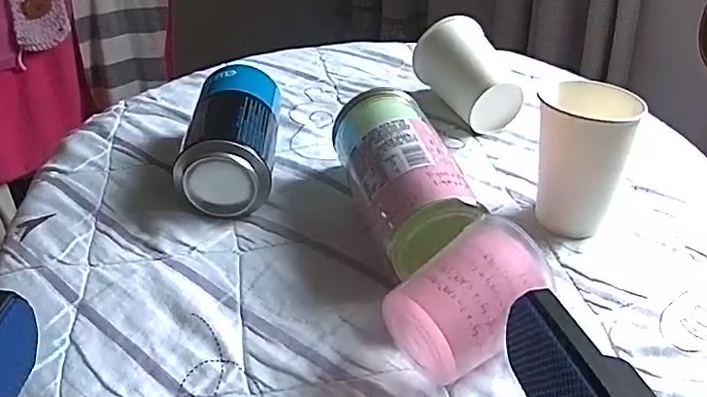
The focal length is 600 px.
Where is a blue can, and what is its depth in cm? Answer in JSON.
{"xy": [223, 164], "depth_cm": 37.7}
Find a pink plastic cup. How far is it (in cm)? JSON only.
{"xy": [445, 317], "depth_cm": 24.9}
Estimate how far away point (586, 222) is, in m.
0.34
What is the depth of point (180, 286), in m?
0.34
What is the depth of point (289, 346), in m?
0.30
